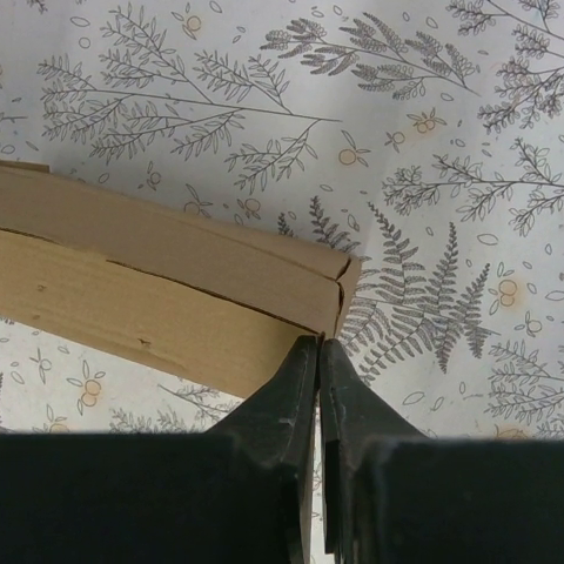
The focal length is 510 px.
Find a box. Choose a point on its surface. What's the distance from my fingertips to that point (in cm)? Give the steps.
Where the fingertips would meet: at (318, 350), depth ≈ 14.9 cm
Box: at (113, 294), depth ≈ 18.6 cm
Forward = object depth − fingertip depth = 18.6 − 14.9 = 3.7 cm
Right of the fingertips ≈ -7.5 cm
Down from the fingertips ≈ -1.6 cm
Distance = √(forward² + right² + down²) = √(3.7² + (-7.5)² + (-1.6)²) = 8.5 cm
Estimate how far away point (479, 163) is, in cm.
25.5
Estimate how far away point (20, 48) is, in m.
0.278
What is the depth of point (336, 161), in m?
0.264
